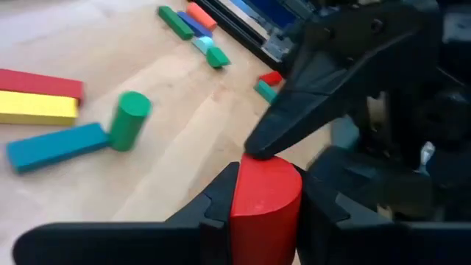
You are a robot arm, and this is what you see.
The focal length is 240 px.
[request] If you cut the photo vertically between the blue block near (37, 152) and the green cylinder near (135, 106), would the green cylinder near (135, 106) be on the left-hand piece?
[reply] No
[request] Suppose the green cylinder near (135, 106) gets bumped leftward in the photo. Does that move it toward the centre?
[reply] No
